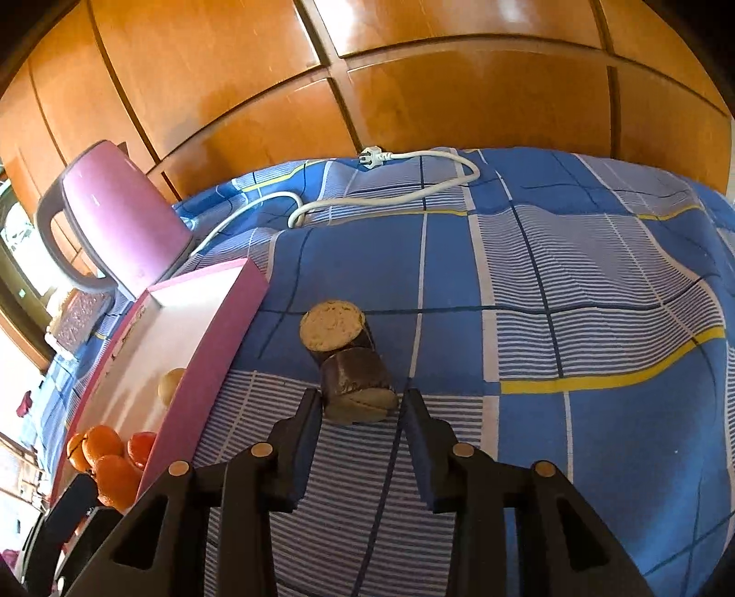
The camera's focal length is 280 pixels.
From the lens, the pink tray at (206, 348) is about 150 mm away.
The distance of the pink tray at (206, 348) from the point at (460, 139) is about 367 mm.
Checking the point at (312, 159) against the blue checked cloth at (573, 285), the one with less depth is the blue checked cloth at (573, 285).
Seen from the camera, of the point at (160, 440) and the point at (409, 245) the further one is the point at (409, 245).
In camera coordinates, the point at (476, 102) has a depth of 251 mm.
Of the point at (503, 316) and the point at (460, 139), the one farther from the camera is the point at (460, 139).
Measured from the camera, the point at (466, 297) is 157 mm away.
